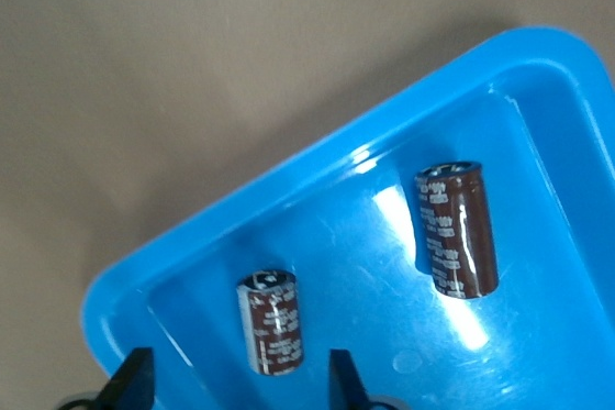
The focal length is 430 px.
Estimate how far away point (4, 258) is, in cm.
23.1
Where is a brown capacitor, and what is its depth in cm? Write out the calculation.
Location: (450, 188)
Edges: (447, 164), (468, 297)
Size in pixels = √((468 − 447)² + (297 − 164)²) = 135 px
Physical size ≈ 6.4 cm
Distance = focal length × physical size ÷ size in pixels = 430 × 6.4 ÷ 135 = 20.4 cm
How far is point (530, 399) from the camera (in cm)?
24.4
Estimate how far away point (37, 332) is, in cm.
24.2
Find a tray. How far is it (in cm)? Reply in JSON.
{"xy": [521, 356], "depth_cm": 23.7}
